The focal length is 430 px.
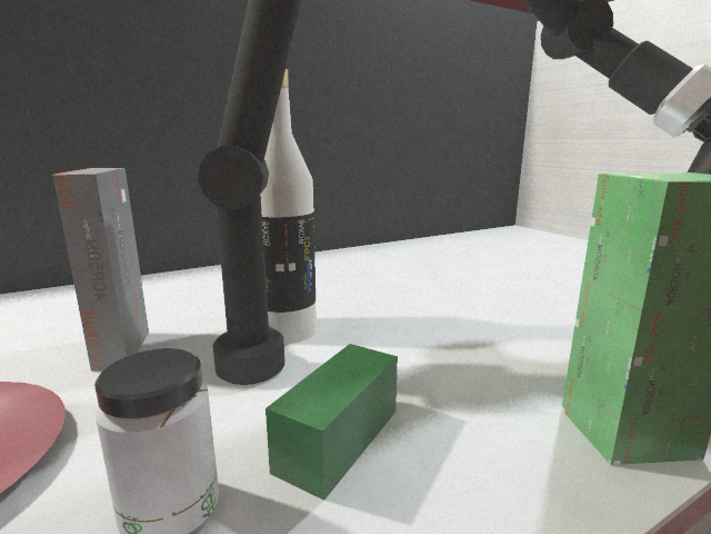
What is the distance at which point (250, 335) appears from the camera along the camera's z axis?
419 mm

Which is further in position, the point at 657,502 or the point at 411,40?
the point at 411,40

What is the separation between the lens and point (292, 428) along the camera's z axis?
11.18 inches

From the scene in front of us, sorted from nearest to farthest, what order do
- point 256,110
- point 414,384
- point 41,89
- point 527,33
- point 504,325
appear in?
1. point 256,110
2. point 414,384
3. point 504,325
4. point 41,89
5. point 527,33

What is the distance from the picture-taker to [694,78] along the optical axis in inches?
16.49

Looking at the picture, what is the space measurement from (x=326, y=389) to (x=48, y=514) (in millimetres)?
192

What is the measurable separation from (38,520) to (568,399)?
1.307 feet

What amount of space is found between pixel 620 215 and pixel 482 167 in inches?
32.92

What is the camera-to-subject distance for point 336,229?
930 mm

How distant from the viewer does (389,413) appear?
1.200 feet

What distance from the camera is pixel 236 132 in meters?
0.366

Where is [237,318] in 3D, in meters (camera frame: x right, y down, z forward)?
(-0.114, 0.050, 0.413)

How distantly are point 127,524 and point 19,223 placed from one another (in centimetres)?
60.0

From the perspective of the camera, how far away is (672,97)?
0.429 meters

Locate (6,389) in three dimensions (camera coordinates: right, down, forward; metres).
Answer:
(-0.316, 0.111, 0.388)

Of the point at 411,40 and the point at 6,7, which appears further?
the point at 411,40

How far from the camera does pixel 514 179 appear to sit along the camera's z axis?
1164 mm
